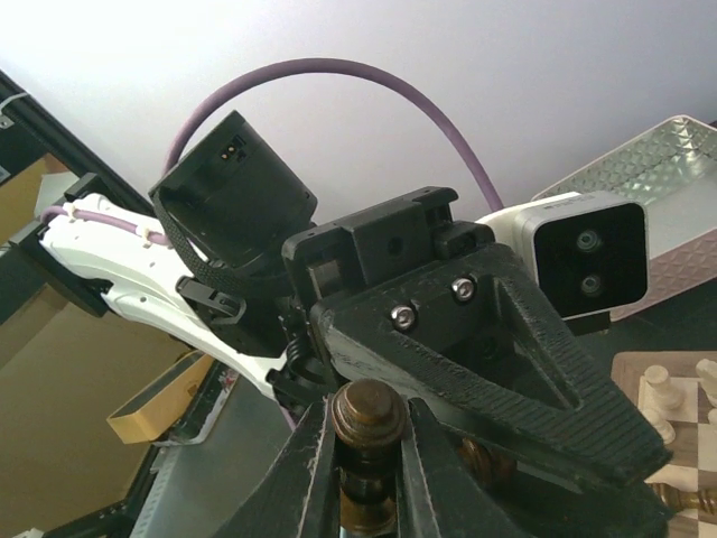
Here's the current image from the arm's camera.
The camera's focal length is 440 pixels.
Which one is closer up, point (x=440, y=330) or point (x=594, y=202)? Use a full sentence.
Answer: Comparing how far point (x=440, y=330) and point (x=594, y=202) are from the camera, the nearer is point (x=440, y=330).
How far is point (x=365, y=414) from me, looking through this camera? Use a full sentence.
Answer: Along the camera's viewing axis, point (x=365, y=414) is 3.0 inches out.
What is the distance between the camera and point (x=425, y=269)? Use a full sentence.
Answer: Point (x=425, y=269) sits 5.6 inches from the camera.
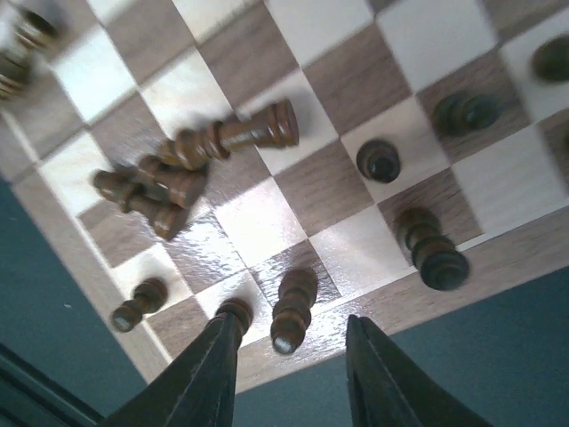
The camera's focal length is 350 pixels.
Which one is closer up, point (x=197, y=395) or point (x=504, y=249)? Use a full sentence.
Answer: Comparing how far point (x=197, y=395) and point (x=504, y=249) are from the camera, the nearer is point (x=197, y=395).
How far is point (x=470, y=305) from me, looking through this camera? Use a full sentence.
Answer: Along the camera's viewing axis, point (x=470, y=305) is 6.5 inches out.
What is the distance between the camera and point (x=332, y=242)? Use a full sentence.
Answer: Point (x=332, y=242) sits 5.7 inches from the camera.
